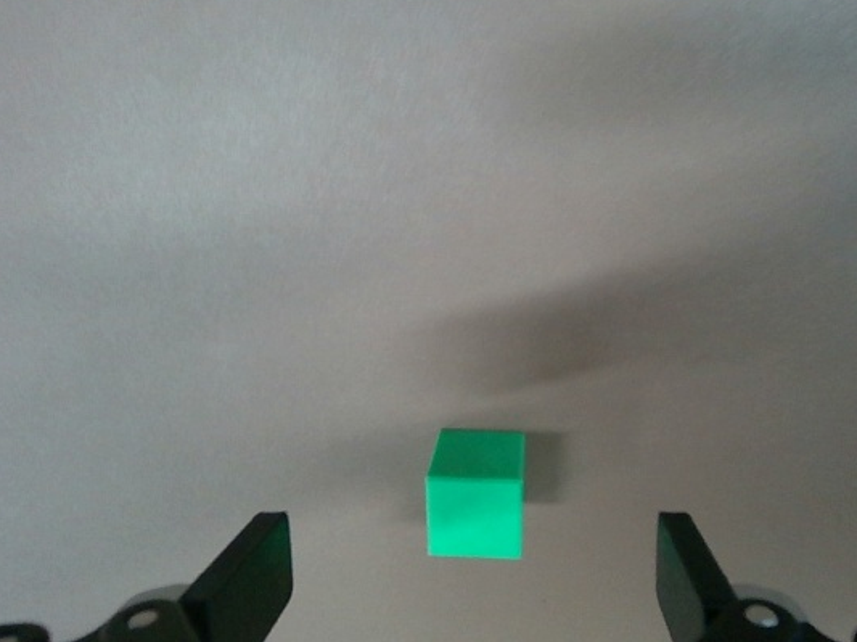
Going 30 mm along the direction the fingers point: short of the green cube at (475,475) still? Yes.
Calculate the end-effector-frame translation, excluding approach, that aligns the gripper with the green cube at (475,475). Left 4 mm / up 1 mm.
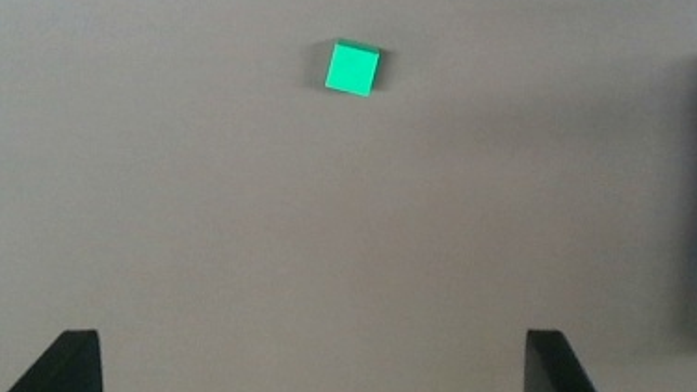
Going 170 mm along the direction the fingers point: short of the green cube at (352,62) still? Yes.
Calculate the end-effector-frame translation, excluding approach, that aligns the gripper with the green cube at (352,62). Right 3 mm / up 61 mm.
